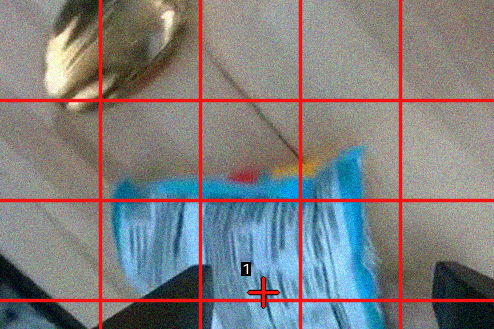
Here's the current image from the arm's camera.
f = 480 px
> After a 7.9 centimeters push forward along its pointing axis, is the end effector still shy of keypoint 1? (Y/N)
N
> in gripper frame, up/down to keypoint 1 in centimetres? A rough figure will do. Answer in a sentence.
Move 3 centimeters down.
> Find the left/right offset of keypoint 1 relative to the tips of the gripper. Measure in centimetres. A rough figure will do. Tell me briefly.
Something like 2 centimeters left.
